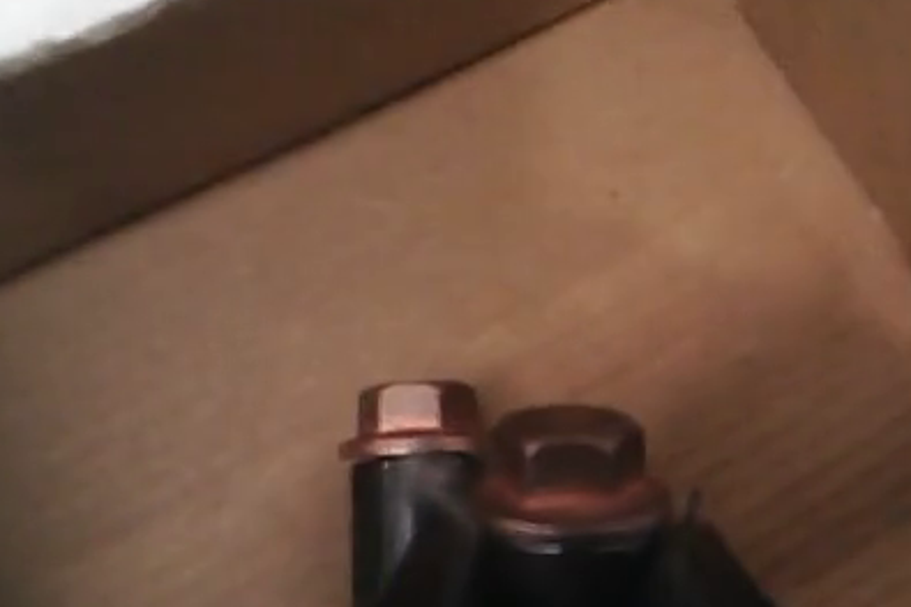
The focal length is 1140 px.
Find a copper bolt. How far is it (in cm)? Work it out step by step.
Location: (407, 416)
Edges: (358, 422), (478, 413)
Size in pixels = sqrt((478 - 358)**2 + (422 - 413)**2) = 120 px
True size ~ 1.5 cm
Distance = focal length * true size / size in pixels = 1140 * 1.5 / 120 = 14.2 cm
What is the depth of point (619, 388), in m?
0.166
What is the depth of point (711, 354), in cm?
17.0
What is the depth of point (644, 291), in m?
0.170
